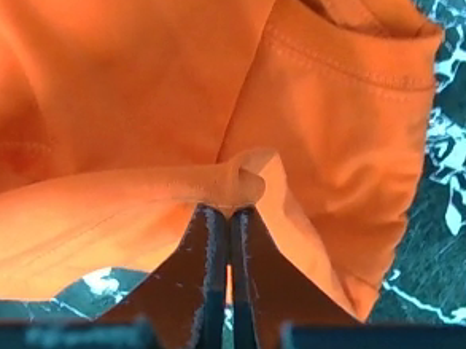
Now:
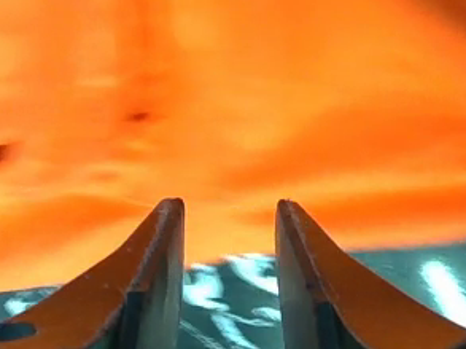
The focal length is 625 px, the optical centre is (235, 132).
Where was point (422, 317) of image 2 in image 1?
on the gripper
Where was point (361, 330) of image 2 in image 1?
on the gripper
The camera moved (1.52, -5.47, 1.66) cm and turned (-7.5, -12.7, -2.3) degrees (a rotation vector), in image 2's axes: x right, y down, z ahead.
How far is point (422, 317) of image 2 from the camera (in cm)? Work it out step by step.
In image 1: it moves with the camera, so can't triangulate
Depth: about 8.0 cm
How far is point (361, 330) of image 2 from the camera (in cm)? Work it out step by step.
In image 1: it moves with the camera, so can't triangulate
Depth: about 7.3 cm
